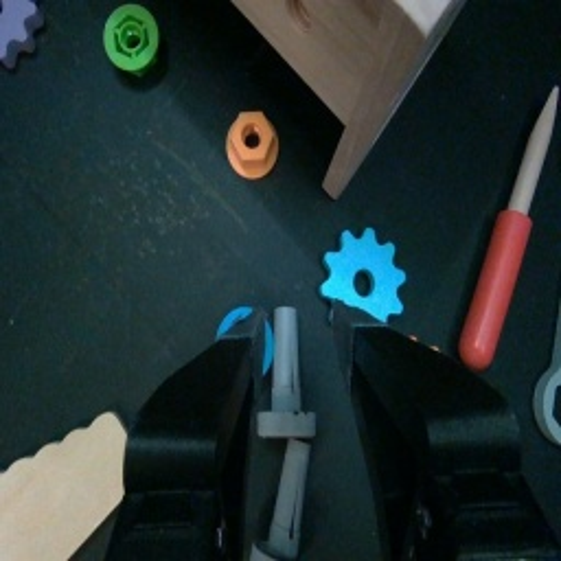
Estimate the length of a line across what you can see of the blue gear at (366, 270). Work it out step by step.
Real size ≈ 4.9 cm
Edges: (328, 254), (400, 285)
Apparent size = √((400 - 328)² + (285 - 254)²) = 78 px
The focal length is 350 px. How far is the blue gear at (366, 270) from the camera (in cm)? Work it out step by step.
Distance = focal length × real size / apparent size = 350 × 4.9 / 78 = 22.0 cm
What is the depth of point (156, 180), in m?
0.225
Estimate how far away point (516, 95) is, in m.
0.243
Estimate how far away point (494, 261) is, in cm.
21.7
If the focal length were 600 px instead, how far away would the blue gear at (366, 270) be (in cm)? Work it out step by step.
Distance = focal length × real size / apparent size = 600 × 4.9 / 78 = 37.7 cm
